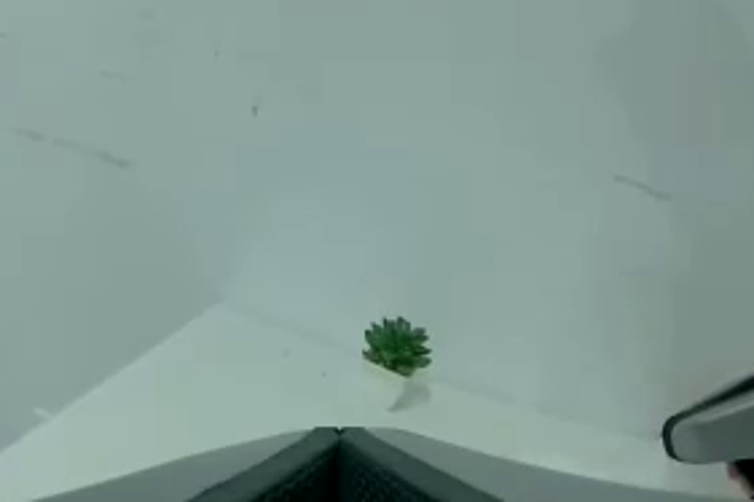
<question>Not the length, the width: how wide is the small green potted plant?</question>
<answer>6.5 centimetres.</answer>
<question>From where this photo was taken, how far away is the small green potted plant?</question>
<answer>37.5 centimetres.</answer>
